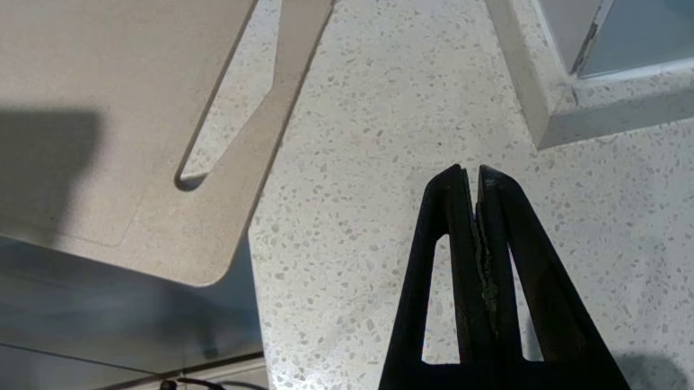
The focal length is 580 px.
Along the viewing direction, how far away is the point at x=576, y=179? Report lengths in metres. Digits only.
0.297

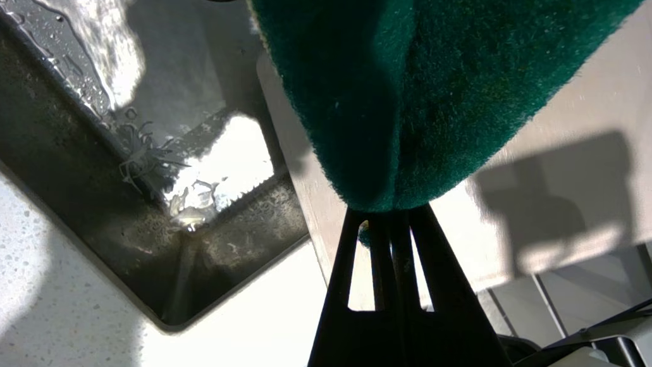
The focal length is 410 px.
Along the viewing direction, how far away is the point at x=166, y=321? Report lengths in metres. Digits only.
0.359

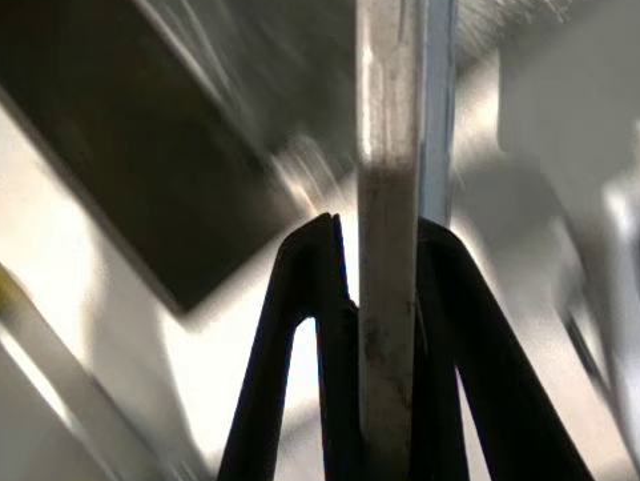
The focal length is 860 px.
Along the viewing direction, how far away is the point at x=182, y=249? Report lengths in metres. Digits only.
0.784

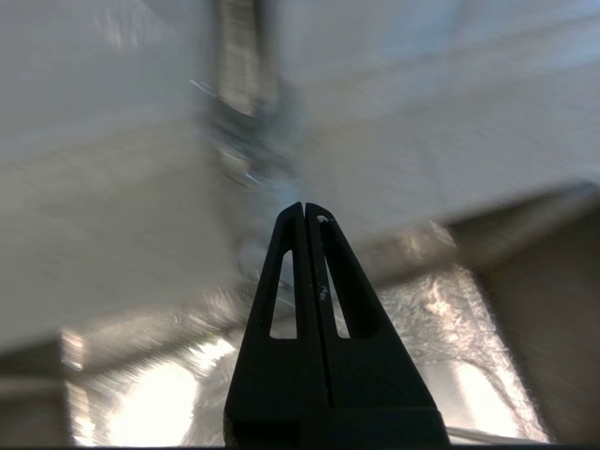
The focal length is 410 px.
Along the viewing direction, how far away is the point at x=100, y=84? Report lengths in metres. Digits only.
0.212

